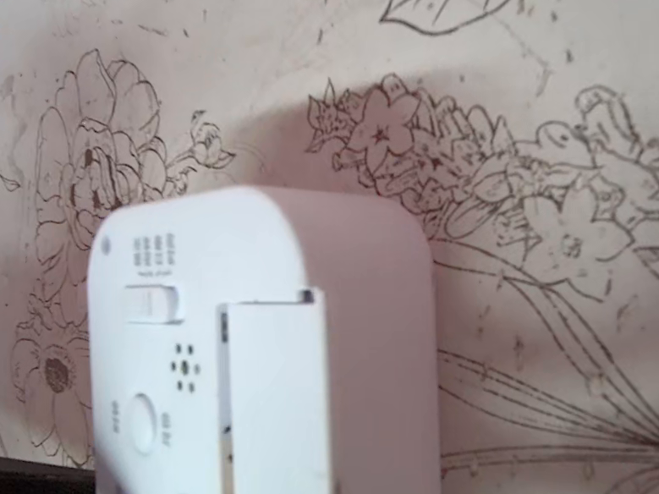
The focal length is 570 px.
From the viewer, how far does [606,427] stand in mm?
105

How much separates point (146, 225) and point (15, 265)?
0.663ft

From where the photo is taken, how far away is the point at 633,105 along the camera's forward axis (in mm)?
104

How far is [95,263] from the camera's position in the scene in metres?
0.143

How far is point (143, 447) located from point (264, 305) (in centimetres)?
4.9

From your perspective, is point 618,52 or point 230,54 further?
point 230,54

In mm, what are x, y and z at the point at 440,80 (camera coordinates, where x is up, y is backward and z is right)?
(35, -133, 26)

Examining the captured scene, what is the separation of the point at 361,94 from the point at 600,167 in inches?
2.51

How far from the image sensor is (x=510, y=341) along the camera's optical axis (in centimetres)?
11.9

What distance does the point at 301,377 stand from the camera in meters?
0.098

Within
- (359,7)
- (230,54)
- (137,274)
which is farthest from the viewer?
(230,54)

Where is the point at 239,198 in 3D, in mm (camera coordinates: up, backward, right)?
(8, -108, -16)

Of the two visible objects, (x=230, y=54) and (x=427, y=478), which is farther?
(x=230, y=54)

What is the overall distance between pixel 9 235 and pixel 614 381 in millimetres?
289

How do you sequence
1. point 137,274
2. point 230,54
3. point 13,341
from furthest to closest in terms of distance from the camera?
point 13,341
point 230,54
point 137,274

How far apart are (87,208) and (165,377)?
0.146m

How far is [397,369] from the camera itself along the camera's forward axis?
11.3cm

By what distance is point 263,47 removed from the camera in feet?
0.571

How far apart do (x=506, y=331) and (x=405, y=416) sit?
0.028 m

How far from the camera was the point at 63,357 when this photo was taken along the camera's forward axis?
0.261 meters

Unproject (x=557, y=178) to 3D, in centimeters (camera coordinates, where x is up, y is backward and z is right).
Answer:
(1.3, -11.4, 4.7)

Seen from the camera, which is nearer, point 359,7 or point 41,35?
point 359,7

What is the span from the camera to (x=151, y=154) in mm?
214
